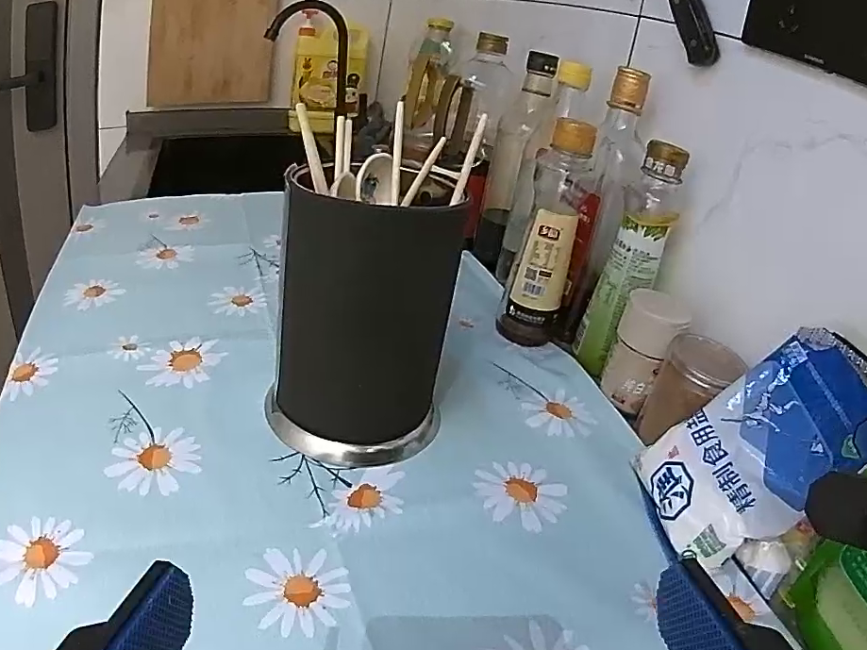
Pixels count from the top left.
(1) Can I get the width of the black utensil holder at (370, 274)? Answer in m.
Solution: My estimate is 0.098 meters.
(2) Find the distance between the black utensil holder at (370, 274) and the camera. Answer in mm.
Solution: 296 millimeters or so.
